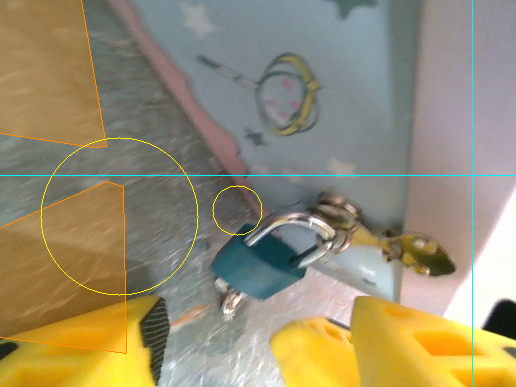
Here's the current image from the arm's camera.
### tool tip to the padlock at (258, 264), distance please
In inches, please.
0.5

